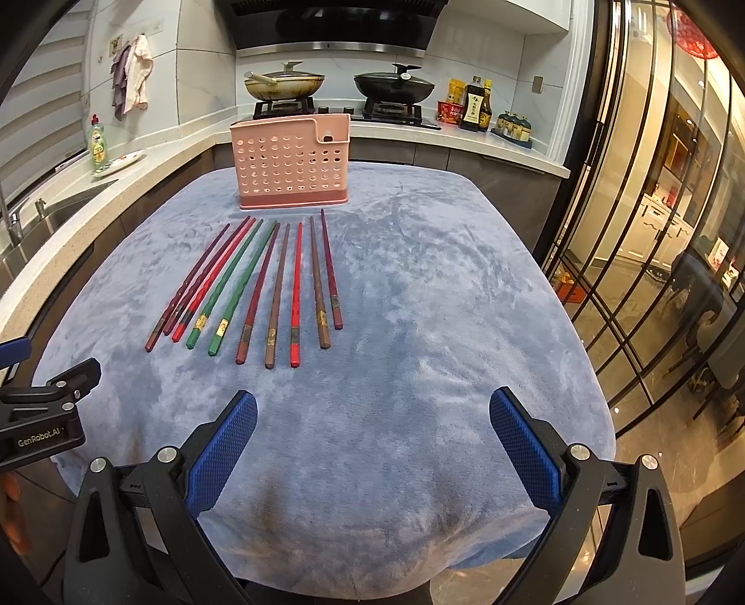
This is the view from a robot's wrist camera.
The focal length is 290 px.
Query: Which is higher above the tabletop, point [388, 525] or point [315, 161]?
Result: point [315, 161]
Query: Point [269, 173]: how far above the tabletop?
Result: roughly 5.9 cm
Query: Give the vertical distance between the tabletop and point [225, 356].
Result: roughly 0.0 cm
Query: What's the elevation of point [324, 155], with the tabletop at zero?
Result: roughly 8.2 cm
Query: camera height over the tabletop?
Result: roughly 19.6 cm
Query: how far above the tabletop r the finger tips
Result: roughly 7.9 cm
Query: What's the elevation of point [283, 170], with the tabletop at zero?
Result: roughly 6.3 cm
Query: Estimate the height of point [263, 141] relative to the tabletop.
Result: roughly 11.3 cm
